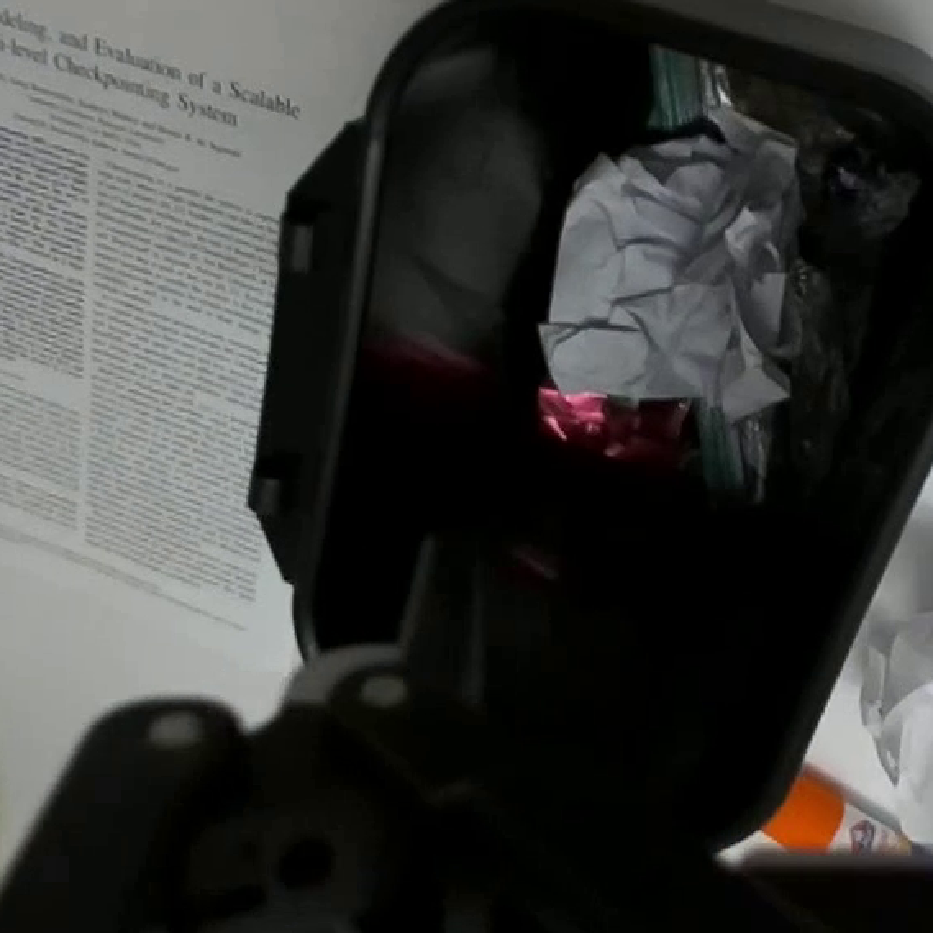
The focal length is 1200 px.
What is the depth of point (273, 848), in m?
0.11
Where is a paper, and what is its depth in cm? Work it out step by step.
Pixel: (661, 332)
Endpoints: (662, 399), (679, 139)
Size in pixels = √((679 − 662)² + (399 − 139)²) = 261 px
Real size ≈ 8.2 cm
Distance = focal length × real size ÷ size in pixels = 1200 × 8.2 ÷ 261 = 37.7 cm
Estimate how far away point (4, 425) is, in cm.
54.3
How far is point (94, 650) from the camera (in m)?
0.58
